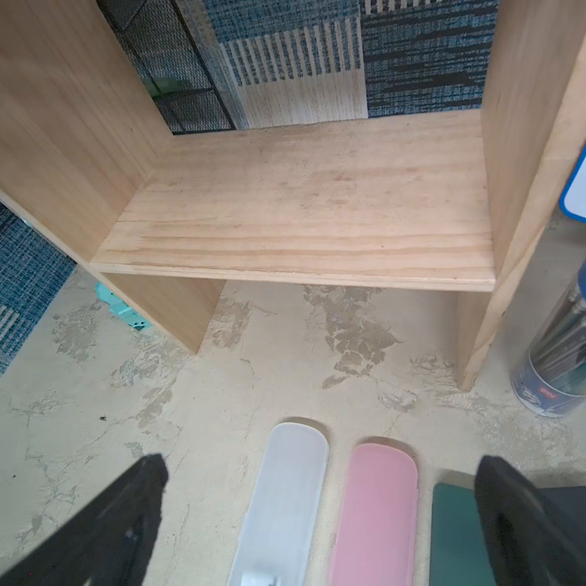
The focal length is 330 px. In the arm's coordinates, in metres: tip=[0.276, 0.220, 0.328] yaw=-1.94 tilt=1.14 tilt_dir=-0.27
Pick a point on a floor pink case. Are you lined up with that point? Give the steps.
Floor pink case: pixel (372, 556)
Spot straight below the gripper: (383, 543)
Gap right in the image: about -0.012 m
Gap up in the image: about -0.010 m
Image right, in the arm's axes = (cos(yaw), sin(yaw)) = (cos(-1.94), sin(-1.94)) = (-0.361, -0.933)
Image up, in the arm's axes = (-sin(yaw), cos(yaw)) = (0.933, -0.361)
Move = gap right * image right + gap up * image up = -0.012 * (-0.361, -0.933) + (-0.010) * (0.933, -0.361) = (-0.005, 0.015) m
Target = tip + move = (0.276, 0.220) + (-0.005, 0.015) = (0.271, 0.235) m
Length of the move = sqrt((-0.005)^2 + 0.015^2) = 0.016 m
Lined up (within 0.02 m)? 0.016 < 0.02, so yes
